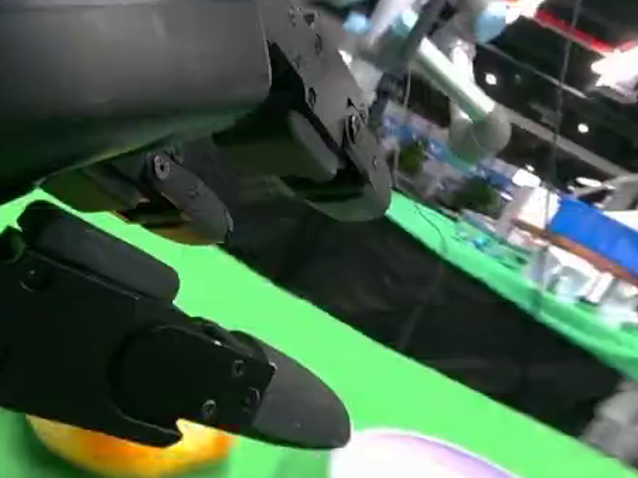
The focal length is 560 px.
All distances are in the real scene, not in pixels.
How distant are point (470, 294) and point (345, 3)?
4.279 ft

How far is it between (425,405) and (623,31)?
19.462 feet

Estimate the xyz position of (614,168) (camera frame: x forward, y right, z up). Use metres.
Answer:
(5.754, 2.941, 0.698)

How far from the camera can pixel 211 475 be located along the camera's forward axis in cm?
24.4

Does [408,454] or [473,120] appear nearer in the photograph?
[408,454]

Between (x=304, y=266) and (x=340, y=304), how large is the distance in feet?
0.307

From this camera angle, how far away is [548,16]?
17.768 feet

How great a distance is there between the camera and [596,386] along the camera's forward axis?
0.981 m

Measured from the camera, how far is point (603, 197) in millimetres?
5137

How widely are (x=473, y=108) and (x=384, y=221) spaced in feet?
2.614

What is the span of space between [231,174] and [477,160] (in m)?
0.956

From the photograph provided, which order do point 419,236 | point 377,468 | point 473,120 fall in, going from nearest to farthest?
point 377,468, point 419,236, point 473,120

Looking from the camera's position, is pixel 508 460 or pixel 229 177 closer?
pixel 508 460

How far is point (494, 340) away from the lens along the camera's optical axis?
98.9cm

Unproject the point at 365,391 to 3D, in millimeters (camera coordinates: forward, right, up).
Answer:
(425, 35, -117)

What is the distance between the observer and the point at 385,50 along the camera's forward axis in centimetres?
162.0

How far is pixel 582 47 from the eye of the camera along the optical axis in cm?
562.8

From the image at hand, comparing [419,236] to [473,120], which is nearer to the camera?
[419,236]

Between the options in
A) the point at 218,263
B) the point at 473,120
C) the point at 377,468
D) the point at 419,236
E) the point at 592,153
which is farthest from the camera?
the point at 592,153

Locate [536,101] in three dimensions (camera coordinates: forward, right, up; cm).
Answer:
(565.3, 213.2, 135.8)

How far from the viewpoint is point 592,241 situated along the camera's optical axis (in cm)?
109.3

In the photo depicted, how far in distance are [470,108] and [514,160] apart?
438.3cm

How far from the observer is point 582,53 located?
18.567 feet
